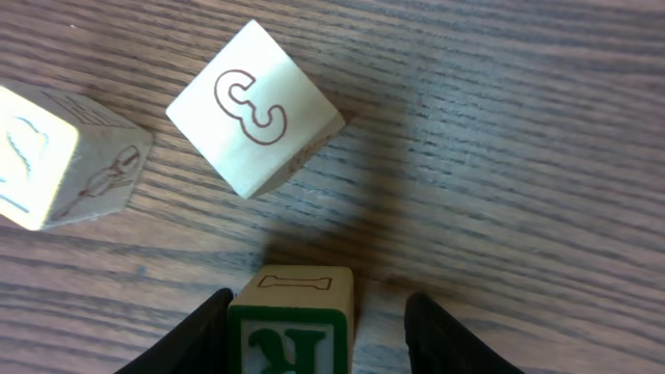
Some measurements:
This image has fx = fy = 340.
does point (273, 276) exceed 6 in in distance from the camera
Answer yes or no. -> no
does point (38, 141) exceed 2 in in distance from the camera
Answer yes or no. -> yes
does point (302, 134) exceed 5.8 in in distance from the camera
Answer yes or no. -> no
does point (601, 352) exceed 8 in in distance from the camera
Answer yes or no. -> no
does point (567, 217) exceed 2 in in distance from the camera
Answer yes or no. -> yes
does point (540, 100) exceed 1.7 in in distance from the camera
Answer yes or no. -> yes
